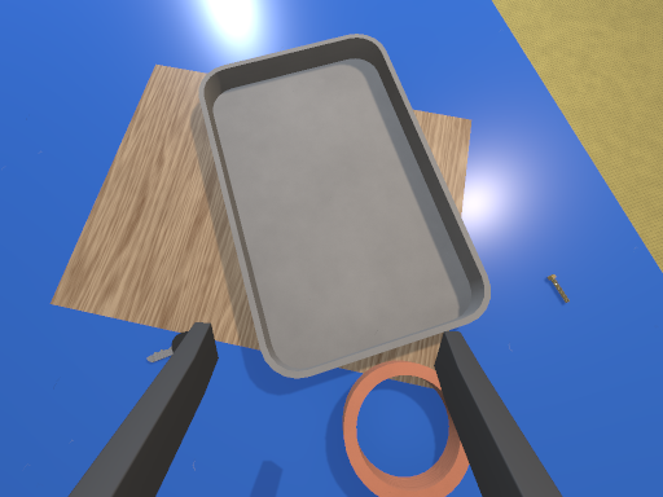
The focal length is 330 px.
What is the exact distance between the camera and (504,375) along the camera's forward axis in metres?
0.27

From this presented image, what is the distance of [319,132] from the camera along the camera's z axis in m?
0.33

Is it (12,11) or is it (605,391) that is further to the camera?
(12,11)

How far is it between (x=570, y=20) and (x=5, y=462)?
91.27 inches

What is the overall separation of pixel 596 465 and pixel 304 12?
1.699 ft

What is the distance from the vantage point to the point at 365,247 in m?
0.30

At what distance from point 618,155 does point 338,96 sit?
1604 millimetres

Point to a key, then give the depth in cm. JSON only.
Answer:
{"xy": [170, 350], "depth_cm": 27.2}

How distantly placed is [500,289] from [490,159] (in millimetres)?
130

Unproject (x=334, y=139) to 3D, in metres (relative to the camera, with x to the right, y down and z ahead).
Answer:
(0.003, -0.110, 0.328)

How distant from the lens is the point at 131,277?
0.959 feet

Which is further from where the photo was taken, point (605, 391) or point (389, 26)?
point (389, 26)

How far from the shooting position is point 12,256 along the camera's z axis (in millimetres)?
297

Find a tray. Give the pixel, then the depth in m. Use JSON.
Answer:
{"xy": [337, 206], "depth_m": 0.308}

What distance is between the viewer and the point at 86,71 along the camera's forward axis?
0.35 m

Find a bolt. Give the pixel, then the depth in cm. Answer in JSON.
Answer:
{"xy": [558, 287], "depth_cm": 28.7}

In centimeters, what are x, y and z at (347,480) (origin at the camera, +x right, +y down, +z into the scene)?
(1.2, 17.9, 25.0)

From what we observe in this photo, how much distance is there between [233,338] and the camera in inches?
10.95

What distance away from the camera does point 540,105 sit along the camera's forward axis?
34.4 cm
